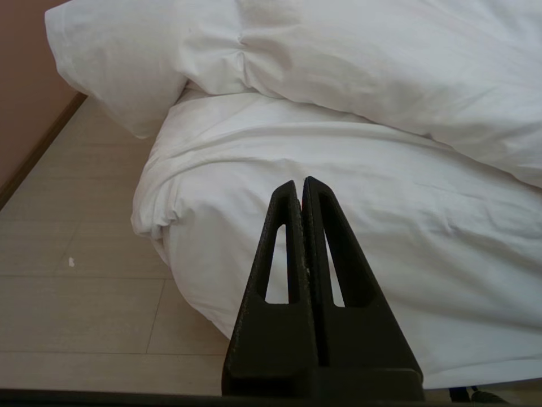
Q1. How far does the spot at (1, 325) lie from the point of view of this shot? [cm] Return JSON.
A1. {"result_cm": 87.9}

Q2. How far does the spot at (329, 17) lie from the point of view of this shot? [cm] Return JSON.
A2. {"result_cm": 34.4}

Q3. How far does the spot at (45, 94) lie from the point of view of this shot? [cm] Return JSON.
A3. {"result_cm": 136.3}

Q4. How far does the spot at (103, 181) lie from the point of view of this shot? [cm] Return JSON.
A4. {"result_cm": 119.0}

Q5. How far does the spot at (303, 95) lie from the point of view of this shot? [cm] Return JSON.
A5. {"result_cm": 40.3}

